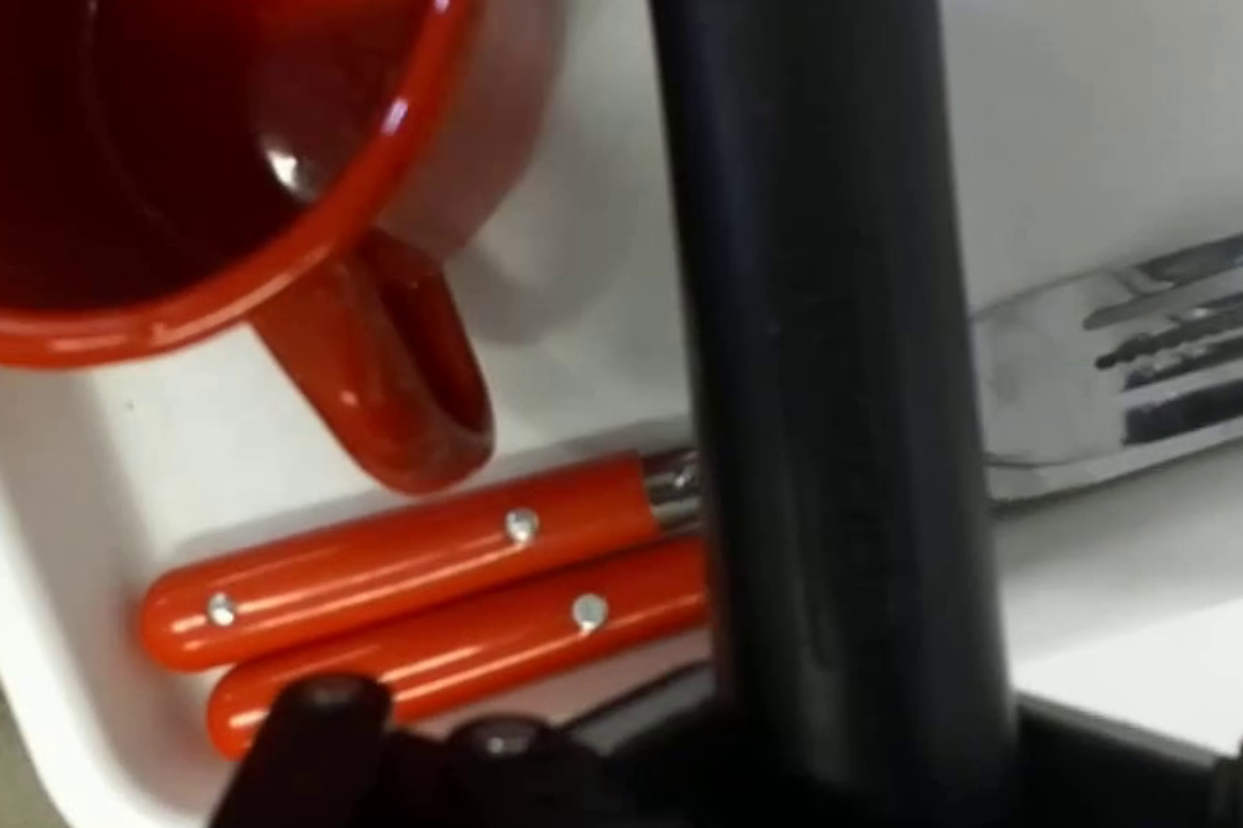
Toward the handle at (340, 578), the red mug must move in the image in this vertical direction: down.
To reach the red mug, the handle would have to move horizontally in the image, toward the left.
